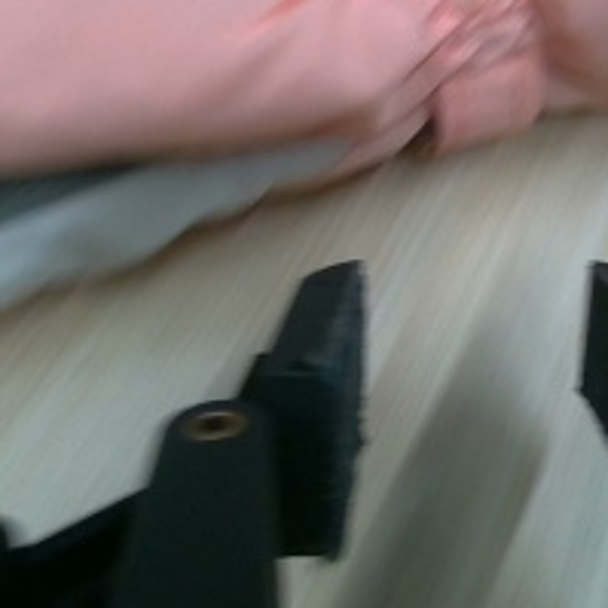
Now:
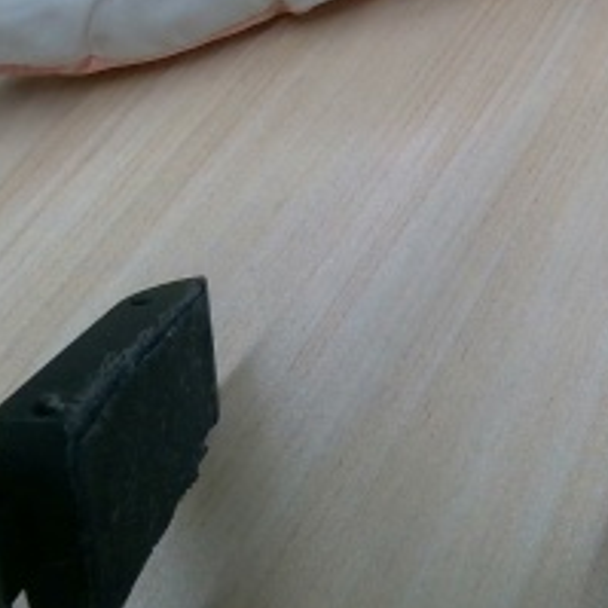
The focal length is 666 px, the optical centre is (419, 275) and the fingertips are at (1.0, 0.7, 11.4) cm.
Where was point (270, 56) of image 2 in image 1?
[56, 322]
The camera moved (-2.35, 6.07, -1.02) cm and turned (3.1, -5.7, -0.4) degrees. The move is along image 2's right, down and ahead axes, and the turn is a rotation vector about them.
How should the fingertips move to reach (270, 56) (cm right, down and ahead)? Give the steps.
Same point in image 1: (56, 322)
Lens distortion: small
With the camera's turn undone = (56, 322) rotated by (-3.1, 5.7, 0.4) degrees = (136, 353)
Parallax in y = 353 - 56 = 297 px
Pixels from centre = 353 - 275 = 78 px
Depth = (focal length × move down - pixels from centre × move ahead) / parallax = (666 × 6.07 - 78 × (-1.02)) / 297 = (4042.62 - (-79.56)) / 297 = 4122.18 / 297 = 13.9 cm
Right of the camera = (x - centre x) × depth / focal length = (270 - 419) × 13.9 / 666 = -3.1 cm
Down from the camera = (y - centre y) × depth / focal length = (56 - 275) × 13.9 / 666 = -4.6 cm
Offset = (right, down, depth) - fingertips = (-3.1, -4.6, 13.9) - (1.0, 0.7, 11.4) = (-4.1, -5.3, 2.5) cm
Between the fingers? no
